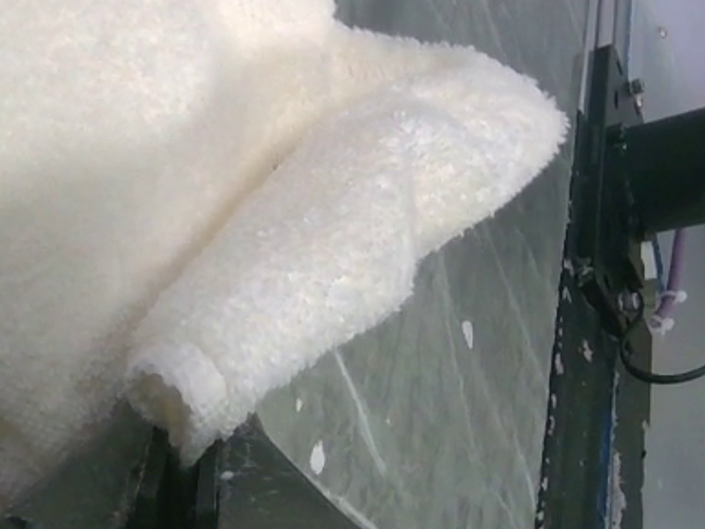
In terms of distance to the camera, between point (x=367, y=191) and point (x=138, y=367) the larger belongs to point (x=367, y=191).
Point (x=59, y=125) lies at roughly fourteen centimetres from the camera.
Between point (x=125, y=204) and point (x=121, y=436), the one lying at greater depth is point (x=125, y=204).
How much farther point (x=140, y=118) is than point (x=270, y=387) from the camera: four centimetres.
